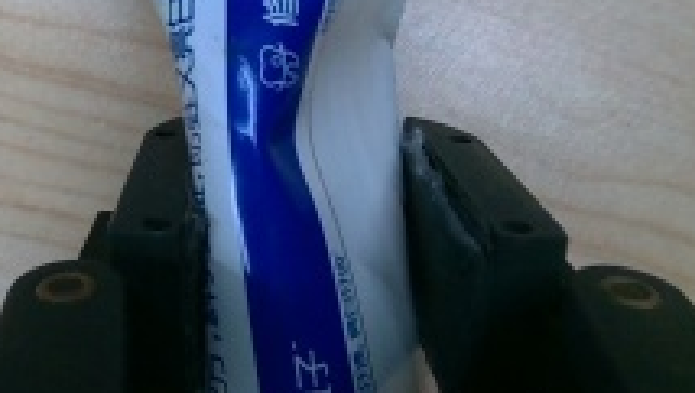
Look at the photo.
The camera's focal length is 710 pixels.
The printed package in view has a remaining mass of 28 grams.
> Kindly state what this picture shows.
The picture shows a white and blue tube-like package positioned between the two black jaws of a gripper, above a light wood-grain surface.
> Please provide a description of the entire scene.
A white tube-like package with a dark blue stripe and printed characters lies between two black gripper jaws. The jaws enter from the lower left and lower right of the view. Beneath them is a pale surface with a wood grain.
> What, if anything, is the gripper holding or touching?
A white and blue tube-like package.
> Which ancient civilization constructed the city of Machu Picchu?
Machu Picchu was constructed by the Inca civilization.
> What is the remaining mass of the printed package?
The remaining mass of the package is 28 grams.
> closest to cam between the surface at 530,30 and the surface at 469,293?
surface at 469,293
